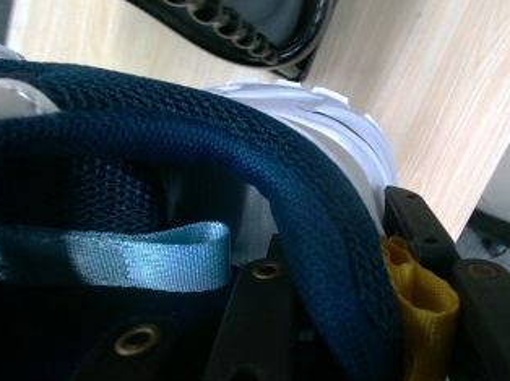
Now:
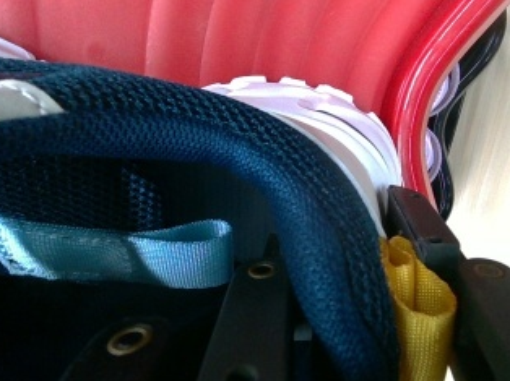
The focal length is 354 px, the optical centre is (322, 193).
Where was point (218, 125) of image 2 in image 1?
moved
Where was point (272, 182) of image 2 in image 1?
moved
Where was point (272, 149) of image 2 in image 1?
moved
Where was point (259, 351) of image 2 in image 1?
on the gripper
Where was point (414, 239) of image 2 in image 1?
on the gripper
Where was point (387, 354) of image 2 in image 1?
on the gripper
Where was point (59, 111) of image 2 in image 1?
moved
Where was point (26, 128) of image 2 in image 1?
on the gripper
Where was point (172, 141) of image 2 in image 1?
on the gripper
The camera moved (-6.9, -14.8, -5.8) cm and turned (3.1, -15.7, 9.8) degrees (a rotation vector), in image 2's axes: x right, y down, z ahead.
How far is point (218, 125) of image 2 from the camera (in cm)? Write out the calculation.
Match in image 1: it moved, so can't triangulate
Depth ≈ 7.0 cm
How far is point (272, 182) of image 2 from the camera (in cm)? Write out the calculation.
Match in image 1: it moved, so can't triangulate
Depth ≈ 7.0 cm
